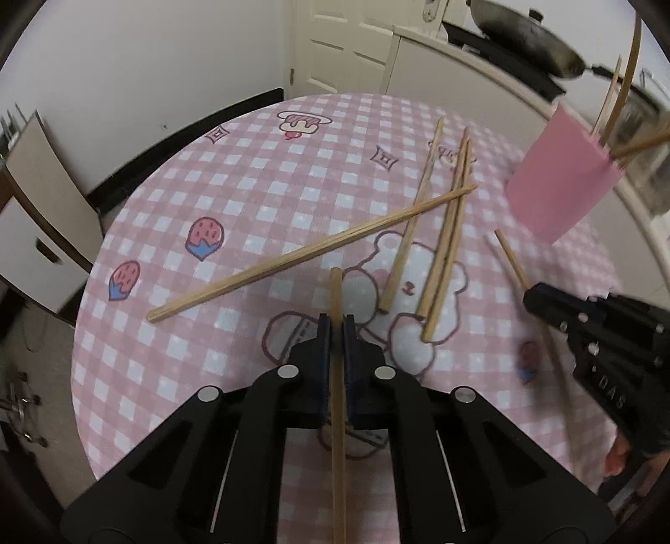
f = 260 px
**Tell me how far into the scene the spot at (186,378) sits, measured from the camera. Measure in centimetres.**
10.7 centimetres.

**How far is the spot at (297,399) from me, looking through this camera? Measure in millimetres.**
69 millimetres.

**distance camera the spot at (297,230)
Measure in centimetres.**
About 15.9 centimetres from the camera.

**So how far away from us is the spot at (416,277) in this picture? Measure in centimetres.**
Roughly 15.3 centimetres.

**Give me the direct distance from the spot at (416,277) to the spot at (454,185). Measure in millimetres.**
Somewhere around 101 millimetres.

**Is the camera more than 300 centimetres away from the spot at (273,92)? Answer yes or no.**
no

